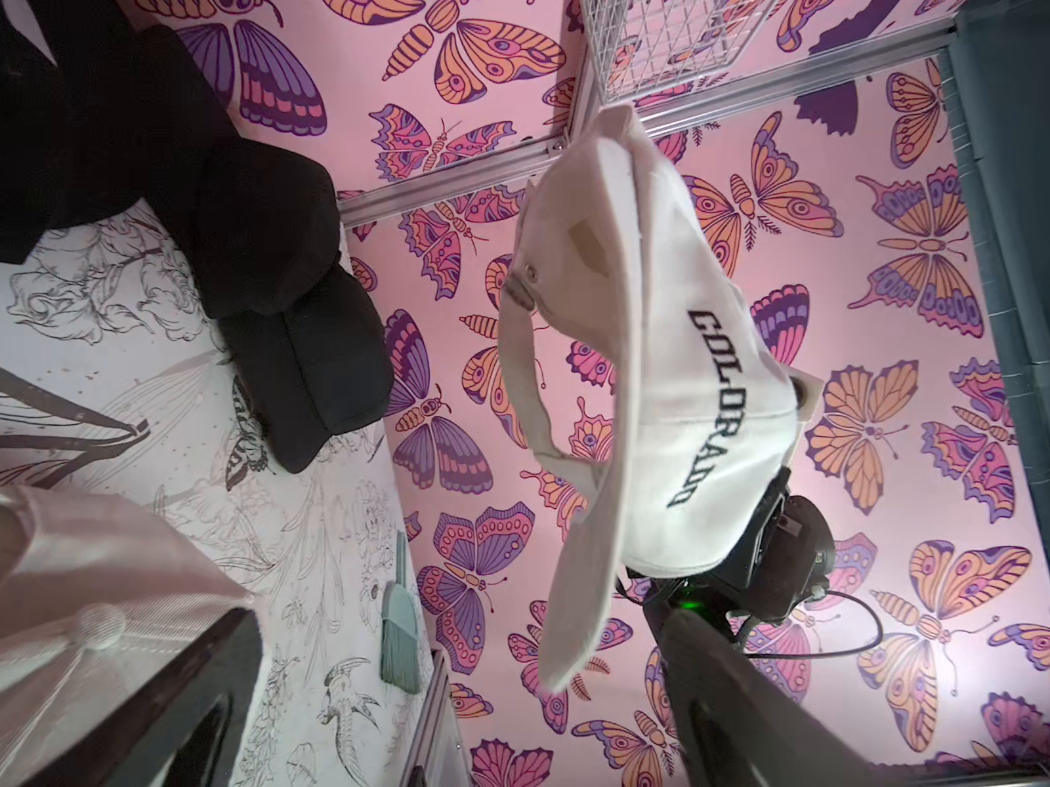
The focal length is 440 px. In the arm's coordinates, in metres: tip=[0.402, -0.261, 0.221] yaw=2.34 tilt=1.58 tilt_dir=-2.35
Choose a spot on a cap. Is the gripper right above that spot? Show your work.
Cap: pixel (308, 353)
Spot straight below the gripper: (20, 727)
Offset right in the picture: about 0.029 m
Offset up in the picture: about 0.343 m
Picture right, in the arm's axes = (cos(yaw), sin(yaw)) = (cos(2.34), sin(2.34)) = (-0.696, 0.718)
Picture up, in the arm's axes = (-sin(yaw), cos(yaw)) = (-0.718, -0.696)
Move = offset right * picture right + offset up * picture up = 0.029 * (-0.696, 0.718) + 0.343 * (-0.718, -0.696) = (-0.266, -0.218) m
New position = tip + move = (0.402, -0.261) + (-0.266, -0.218) = (0.136, -0.479) m
Distance to move = sqrt((-0.266)^2 + (-0.218)^2) = 0.344 m
Lined up (within 0.02 m)? 0.344 >= 0.02, so no
